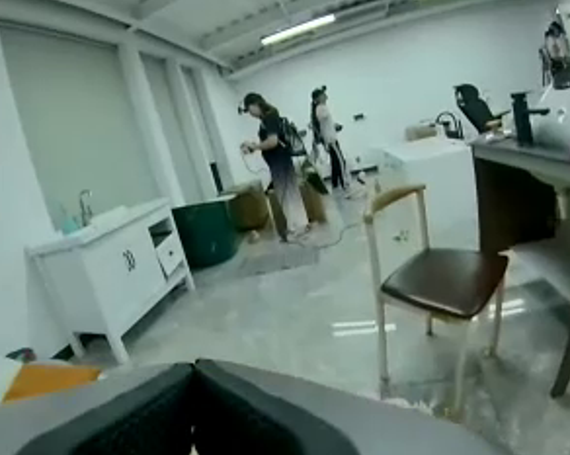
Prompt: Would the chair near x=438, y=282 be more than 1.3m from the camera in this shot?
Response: no

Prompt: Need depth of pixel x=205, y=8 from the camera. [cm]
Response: 301.8cm

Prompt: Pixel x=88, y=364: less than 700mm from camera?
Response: no

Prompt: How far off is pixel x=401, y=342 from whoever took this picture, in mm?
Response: 1317mm

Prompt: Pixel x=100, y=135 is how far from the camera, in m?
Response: 2.195m

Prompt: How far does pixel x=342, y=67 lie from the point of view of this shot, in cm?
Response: 446.1cm

